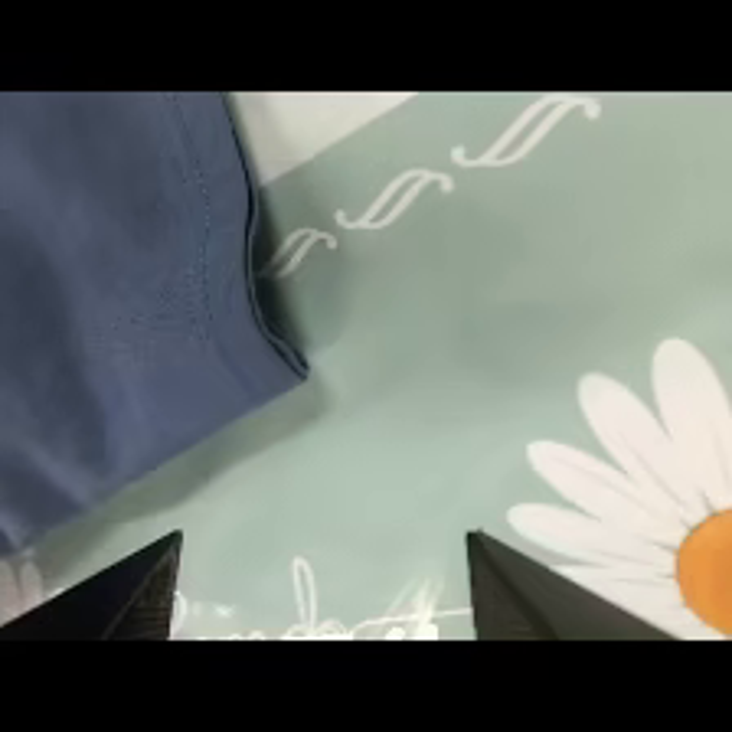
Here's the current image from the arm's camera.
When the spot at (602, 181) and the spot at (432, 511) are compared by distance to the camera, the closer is the spot at (602, 181).
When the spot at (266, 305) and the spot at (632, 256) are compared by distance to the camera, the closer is the spot at (632, 256).
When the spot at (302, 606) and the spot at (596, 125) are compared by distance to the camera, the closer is the spot at (596, 125).
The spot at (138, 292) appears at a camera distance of 245 mm.
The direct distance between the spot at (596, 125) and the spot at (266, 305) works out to 103 mm.
